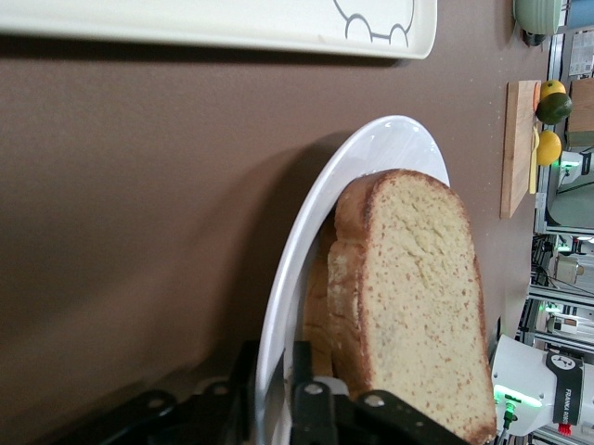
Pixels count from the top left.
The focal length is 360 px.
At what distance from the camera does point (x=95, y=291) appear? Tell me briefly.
About 10.0 cm from the camera.
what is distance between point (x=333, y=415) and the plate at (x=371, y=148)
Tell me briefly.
They're about 11.6 cm apart.
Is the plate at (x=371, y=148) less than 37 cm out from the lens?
yes
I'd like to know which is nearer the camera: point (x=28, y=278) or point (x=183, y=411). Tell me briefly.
Point (x=28, y=278) is the nearer one.
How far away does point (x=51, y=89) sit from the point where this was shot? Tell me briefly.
The camera is 8.8 cm from point (x=51, y=89).
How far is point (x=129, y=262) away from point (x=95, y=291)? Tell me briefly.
Straight line: 1.2 cm.
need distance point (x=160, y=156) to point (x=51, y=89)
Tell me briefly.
Close to 3.2 cm.
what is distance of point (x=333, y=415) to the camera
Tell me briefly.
About 10.2 cm.
